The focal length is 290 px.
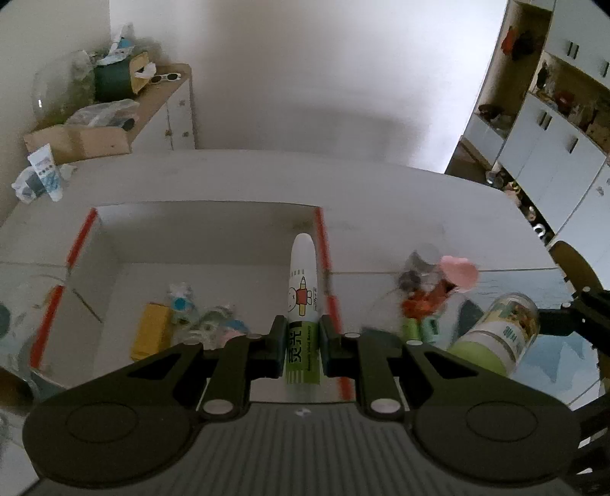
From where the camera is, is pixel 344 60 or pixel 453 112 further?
pixel 453 112

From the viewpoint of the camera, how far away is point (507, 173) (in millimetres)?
2095

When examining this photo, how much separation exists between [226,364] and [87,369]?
286 mm

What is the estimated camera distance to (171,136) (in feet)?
2.66

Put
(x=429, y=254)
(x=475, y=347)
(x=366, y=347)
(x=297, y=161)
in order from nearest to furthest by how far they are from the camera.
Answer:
1. (x=366, y=347)
2. (x=475, y=347)
3. (x=429, y=254)
4. (x=297, y=161)

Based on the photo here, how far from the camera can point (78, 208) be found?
0.41m

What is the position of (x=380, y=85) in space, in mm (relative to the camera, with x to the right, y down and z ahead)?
(330, -714, 1025)

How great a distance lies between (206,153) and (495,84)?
307.5 centimetres

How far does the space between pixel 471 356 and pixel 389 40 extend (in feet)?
3.92

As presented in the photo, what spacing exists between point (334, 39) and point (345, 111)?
336mm

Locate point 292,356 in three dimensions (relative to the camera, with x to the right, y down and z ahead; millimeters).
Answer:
(-5, 52, 140)

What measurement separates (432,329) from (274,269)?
225 millimetres

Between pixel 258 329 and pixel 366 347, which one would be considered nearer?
pixel 366 347

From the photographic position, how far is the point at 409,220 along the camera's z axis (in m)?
0.49

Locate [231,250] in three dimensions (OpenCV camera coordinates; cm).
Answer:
(-9.1, -0.6, 35.5)

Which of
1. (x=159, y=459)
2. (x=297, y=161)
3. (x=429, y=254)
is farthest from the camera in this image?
(x=297, y=161)

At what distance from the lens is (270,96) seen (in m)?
1.04

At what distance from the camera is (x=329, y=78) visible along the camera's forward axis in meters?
1.00

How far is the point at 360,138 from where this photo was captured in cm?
122.6

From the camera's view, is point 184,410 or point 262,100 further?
point 262,100

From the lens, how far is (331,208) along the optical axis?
478 millimetres

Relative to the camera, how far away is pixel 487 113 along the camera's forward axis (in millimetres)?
2218

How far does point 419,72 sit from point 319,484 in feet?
4.38
